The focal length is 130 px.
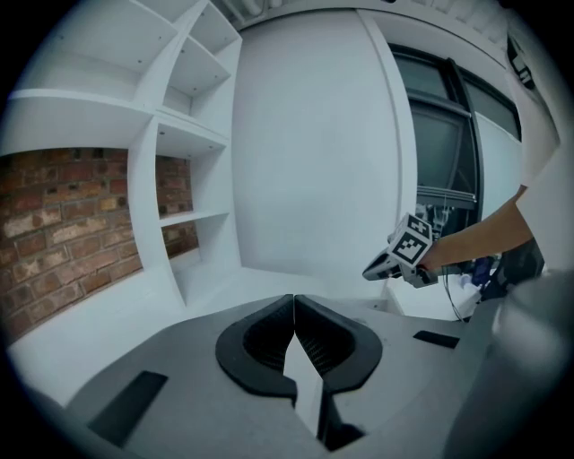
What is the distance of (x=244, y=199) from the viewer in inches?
32.50

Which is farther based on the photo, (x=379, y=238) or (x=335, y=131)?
(x=379, y=238)

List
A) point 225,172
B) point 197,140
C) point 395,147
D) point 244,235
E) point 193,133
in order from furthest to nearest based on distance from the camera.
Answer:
point 244,235 > point 395,147 > point 225,172 > point 197,140 > point 193,133

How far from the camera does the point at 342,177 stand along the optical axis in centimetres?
65.2

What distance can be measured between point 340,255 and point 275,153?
2.260 ft

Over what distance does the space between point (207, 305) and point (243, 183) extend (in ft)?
2.29

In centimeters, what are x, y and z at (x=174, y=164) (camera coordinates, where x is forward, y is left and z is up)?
(47.7, 53.5, 29.9)

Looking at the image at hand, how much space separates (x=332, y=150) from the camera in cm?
62.9

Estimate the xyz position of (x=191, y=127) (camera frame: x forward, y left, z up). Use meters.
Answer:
(0.269, 0.270, 0.278)

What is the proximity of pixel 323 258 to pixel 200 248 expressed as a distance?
663 mm

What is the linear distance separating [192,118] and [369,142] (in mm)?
754

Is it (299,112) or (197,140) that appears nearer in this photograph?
(197,140)

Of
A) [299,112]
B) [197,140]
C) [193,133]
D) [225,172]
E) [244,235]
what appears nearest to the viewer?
[193,133]

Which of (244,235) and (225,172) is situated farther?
(244,235)

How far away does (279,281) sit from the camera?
0.47 m

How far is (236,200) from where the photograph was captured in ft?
2.77

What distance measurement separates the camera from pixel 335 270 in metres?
0.78

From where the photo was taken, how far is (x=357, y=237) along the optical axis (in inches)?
27.76

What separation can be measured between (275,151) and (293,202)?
0.31m

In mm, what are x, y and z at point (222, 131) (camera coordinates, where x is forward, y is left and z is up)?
(410, 252, 366)

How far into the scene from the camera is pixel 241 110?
26.88 inches

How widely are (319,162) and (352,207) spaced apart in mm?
291

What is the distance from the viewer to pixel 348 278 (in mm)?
775
